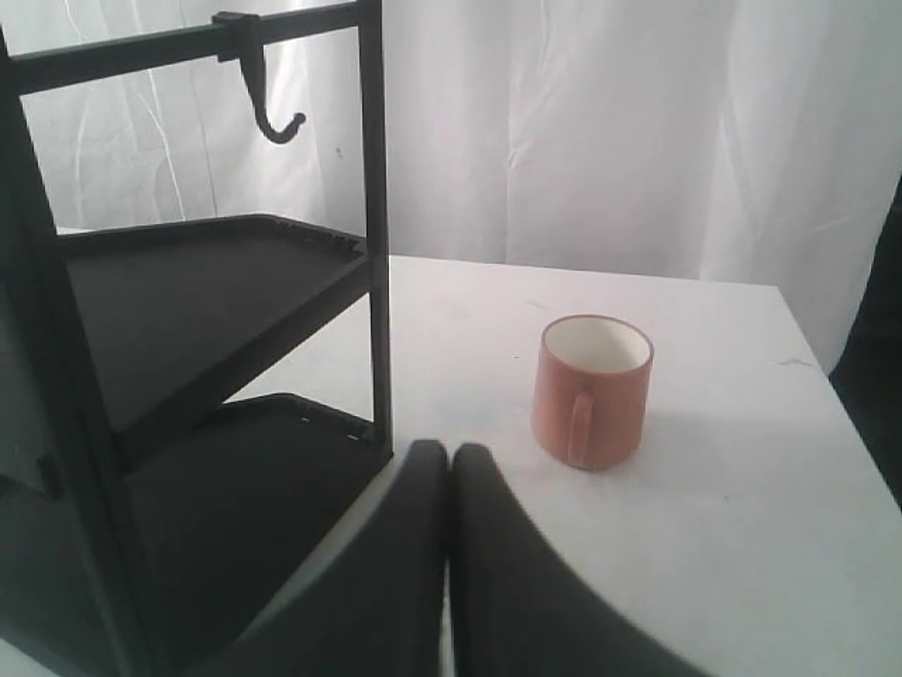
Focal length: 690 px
Prompt: If every pixel's x is replaced by the image width minus x, which side of the rack hook does the mug land on, left or right?
a. right
b. left
Response: b. left

Prompt: With focus locked on the rack hook, does the mug sit behind the focus or in front of the focus?
a. in front of the focus
b. behind the focus
Response: b. behind the focus

Prompt: Printing this photo line by line beginning at the top, would the rack hook start printing earlier than the mug?
a. yes
b. no
Response: a. yes

Prompt: If the mug and the rack hook swapped places, which one would move leftward in the picture, the rack hook or the mug?
a. the rack hook
b. the mug
Response: b. the mug

Prompt: Printing this photo line by line beginning at the top, would the rack hook start printing earlier than the mug?
a. yes
b. no
Response: a. yes

Prompt: Suppose a sound pulse were emitted from the camera. Which would it hit later, the mug or the rack hook?
a. the mug
b. the rack hook
Response: a. the mug

